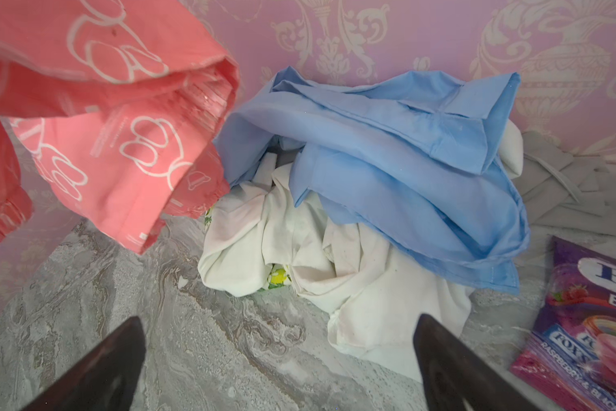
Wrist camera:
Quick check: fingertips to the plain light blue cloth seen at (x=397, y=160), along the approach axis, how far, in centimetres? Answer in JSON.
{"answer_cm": 19.9}
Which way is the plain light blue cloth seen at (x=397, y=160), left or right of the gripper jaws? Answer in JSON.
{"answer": "right"}
